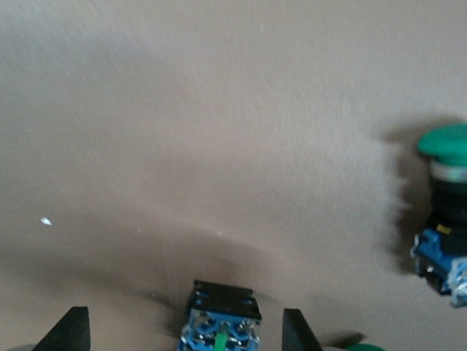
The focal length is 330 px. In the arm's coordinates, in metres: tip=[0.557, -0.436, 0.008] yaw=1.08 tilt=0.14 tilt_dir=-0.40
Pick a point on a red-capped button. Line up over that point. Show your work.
Red-capped button: pixel (220, 331)
Where the gripper would land: (186, 328)
Offset right in the image ≈ 0.016 m
Offset up in the image ≈ 0.008 m
Image right, in the arm's axes = (cos(yaw), sin(yaw)) = (cos(1.08), sin(1.08)) = (0.471, 0.882)
Image up, in the arm's axes = (-sin(yaw), cos(yaw)) = (-0.882, 0.471)
Move = offset right × image right + offset up × image up = 0.016 × (0.471, 0.882) + 0.008 × (-0.882, 0.471) = (0.000, 0.018) m
New position = tip + move = (0.557, -0.436) + (0.000, 0.018) = (0.557, -0.418) m
Length of the move = √(0.000² + 0.018²) = 0.018 m
Lined up already (within 0.02 m)? 0.018 < 0.02, so yes
